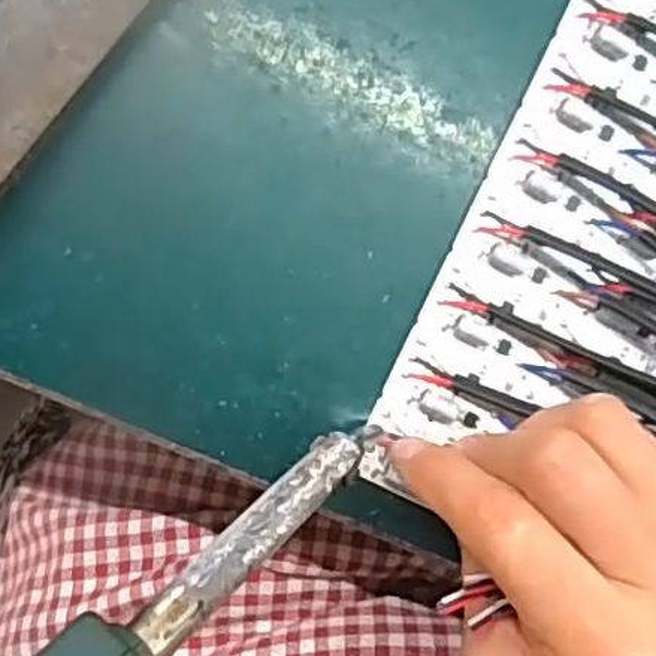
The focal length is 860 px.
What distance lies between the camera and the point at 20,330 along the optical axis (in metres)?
0.255

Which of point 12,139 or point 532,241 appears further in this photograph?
point 532,241

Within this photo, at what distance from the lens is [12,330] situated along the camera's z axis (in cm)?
25.5

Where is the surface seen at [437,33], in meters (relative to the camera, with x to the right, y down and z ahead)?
(0.034, -0.093, 0.276)

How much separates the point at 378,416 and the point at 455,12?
0.425ft

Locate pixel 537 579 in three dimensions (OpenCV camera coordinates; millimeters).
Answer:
(51, 62, 217)

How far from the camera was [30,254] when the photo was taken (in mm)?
254

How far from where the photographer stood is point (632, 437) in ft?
0.766

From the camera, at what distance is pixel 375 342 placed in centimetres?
27.4

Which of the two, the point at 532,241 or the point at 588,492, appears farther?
the point at 532,241

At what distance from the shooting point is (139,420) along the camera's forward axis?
262 mm

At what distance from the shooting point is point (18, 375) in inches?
10.13

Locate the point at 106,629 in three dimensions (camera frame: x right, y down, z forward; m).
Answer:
(-0.048, 0.065, 0.183)

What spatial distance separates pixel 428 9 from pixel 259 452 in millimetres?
149

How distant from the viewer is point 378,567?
343 mm

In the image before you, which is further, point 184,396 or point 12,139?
point 184,396

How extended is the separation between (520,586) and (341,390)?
0.271 feet

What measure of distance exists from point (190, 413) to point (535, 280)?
0.385 feet

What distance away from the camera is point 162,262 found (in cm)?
26.1

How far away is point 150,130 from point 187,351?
0.068 meters
